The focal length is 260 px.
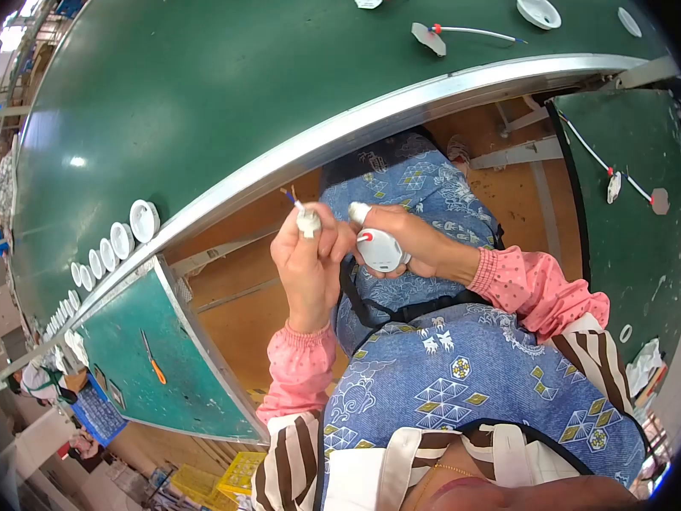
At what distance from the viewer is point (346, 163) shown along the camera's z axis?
51.0 cm

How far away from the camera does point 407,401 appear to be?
0.691 ft

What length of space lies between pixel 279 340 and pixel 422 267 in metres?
0.197

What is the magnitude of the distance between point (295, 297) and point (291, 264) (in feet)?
0.119

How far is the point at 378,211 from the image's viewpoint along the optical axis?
0.945 ft

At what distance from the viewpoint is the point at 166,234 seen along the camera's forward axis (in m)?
0.350

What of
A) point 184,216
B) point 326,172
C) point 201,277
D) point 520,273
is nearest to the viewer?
point 520,273

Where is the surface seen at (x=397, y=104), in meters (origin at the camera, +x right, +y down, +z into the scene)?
(0.064, -0.166, 0.249)

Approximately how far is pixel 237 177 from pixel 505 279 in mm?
356

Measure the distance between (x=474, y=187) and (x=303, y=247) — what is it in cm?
89.1

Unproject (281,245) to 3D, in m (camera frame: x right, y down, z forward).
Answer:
(-0.061, -0.011, 0.263)

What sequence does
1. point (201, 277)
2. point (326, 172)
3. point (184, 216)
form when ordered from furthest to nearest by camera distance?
1. point (201, 277)
2. point (326, 172)
3. point (184, 216)

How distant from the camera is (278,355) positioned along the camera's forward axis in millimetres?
301

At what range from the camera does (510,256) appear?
10.40 inches

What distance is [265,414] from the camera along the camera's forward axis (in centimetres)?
32.5

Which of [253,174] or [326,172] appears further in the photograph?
[326,172]

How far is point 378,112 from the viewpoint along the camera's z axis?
0.835ft

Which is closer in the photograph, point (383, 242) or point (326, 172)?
point (383, 242)

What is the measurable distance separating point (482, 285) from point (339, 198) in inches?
12.36

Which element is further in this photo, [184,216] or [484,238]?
[484,238]

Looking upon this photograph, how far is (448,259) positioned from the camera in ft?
0.914

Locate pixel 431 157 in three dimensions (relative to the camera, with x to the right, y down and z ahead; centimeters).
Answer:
(18.7, -19.9, 48.5)

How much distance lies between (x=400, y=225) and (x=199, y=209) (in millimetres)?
267
